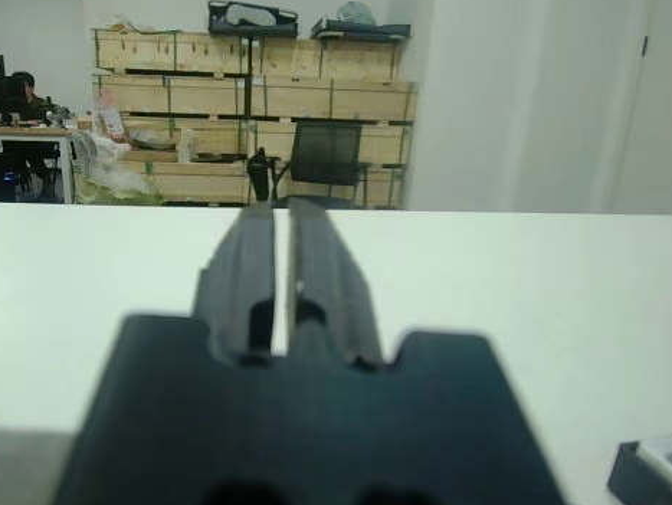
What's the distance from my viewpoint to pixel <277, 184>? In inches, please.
105.8in
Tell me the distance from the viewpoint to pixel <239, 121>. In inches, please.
108.4in
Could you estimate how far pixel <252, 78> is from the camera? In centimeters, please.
272.0cm
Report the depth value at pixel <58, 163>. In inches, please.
100.8in
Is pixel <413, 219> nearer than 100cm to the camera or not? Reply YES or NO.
YES
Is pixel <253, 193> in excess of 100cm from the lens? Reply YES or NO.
YES
